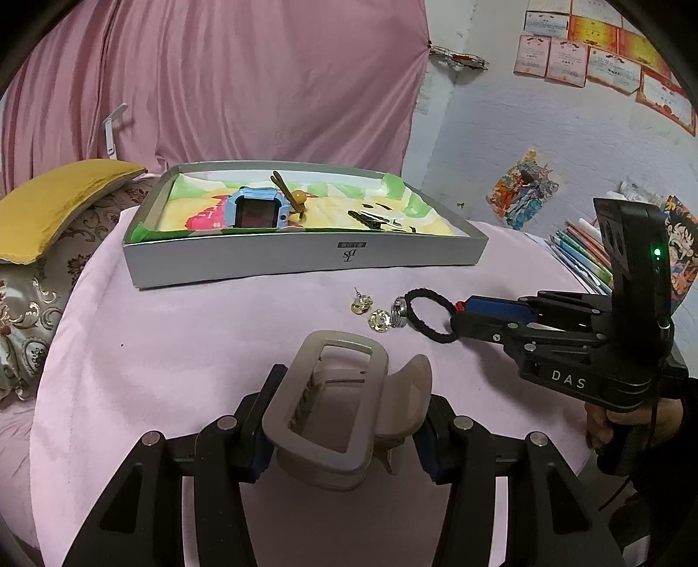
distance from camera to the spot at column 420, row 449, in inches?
3.1 in
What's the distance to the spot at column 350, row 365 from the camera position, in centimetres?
11.0 cm
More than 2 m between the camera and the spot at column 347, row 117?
no
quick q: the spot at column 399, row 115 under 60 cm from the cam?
no
